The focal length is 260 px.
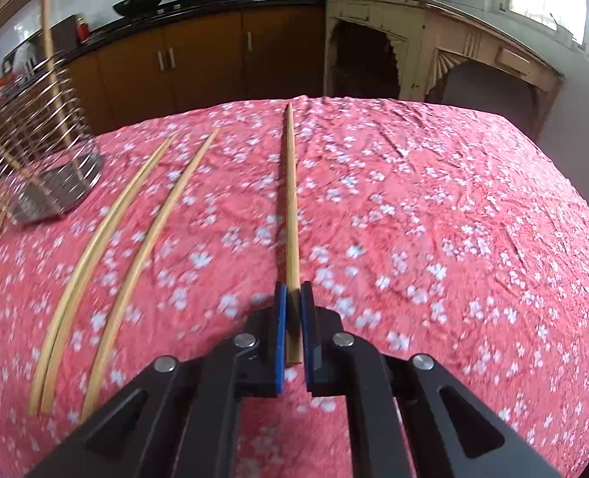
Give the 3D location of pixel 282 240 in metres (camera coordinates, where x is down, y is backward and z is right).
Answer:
(0.001, -0.153, -0.007)

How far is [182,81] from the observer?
1007mm

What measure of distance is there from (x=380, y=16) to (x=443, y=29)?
0.220m

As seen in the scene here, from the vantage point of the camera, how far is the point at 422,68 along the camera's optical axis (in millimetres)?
456

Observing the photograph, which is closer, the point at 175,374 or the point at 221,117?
the point at 175,374

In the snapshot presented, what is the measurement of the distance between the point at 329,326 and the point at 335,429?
5.2 centimetres

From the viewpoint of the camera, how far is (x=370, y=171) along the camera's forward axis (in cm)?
19.5

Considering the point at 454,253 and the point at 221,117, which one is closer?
the point at 454,253

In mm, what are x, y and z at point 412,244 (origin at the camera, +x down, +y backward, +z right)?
(4, -152, 75)

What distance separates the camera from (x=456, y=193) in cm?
18.5

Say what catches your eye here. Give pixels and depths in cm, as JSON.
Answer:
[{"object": "cream sideboard", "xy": [420, 37], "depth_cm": 39.3}]

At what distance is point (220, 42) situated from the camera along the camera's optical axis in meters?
0.898

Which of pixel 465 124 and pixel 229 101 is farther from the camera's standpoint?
pixel 229 101

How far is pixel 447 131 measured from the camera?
0.255m

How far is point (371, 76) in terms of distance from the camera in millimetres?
848

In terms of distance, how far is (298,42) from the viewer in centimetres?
97.8

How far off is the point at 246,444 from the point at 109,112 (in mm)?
1515

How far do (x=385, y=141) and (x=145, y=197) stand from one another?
0.718 ft
